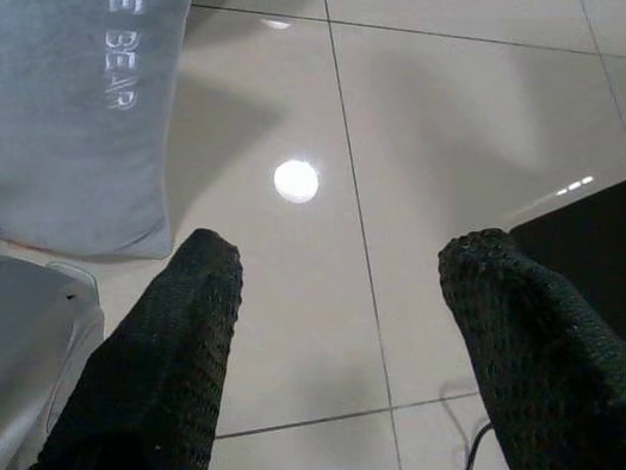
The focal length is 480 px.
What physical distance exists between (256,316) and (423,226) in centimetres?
28.6

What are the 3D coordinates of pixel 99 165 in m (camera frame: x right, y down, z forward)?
(-0.182, -0.059, 0.408)

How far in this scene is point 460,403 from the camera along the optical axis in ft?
2.116

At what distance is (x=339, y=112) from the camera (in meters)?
0.726

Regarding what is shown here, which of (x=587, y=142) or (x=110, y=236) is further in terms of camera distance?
(x=587, y=142)

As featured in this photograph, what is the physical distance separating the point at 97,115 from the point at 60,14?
7.9 centimetres

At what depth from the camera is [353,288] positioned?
0.645m

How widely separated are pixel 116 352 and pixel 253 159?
60.0 centimetres

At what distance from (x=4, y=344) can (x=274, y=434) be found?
1.400 feet

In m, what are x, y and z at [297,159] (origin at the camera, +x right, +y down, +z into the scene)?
(-0.022, -0.106, 0.675)

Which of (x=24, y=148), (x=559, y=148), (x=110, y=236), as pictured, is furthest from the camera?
(x=559, y=148)

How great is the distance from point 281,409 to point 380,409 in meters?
0.127

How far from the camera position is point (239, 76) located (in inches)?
26.95

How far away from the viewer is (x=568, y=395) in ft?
0.208

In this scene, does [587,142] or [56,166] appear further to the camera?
[587,142]

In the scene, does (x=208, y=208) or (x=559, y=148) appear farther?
(x=559, y=148)

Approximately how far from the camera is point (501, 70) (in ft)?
2.808

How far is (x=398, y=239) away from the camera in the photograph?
0.692m

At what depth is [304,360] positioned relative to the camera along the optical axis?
1.953 ft

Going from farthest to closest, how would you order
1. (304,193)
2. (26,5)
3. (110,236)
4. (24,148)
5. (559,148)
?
(559,148) → (304,193) → (110,236) → (24,148) → (26,5)

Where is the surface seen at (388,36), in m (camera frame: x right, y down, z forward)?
(0.126, -0.332, 0.803)

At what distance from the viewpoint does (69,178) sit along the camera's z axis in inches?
16.10

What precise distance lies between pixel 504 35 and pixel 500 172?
10.96 inches
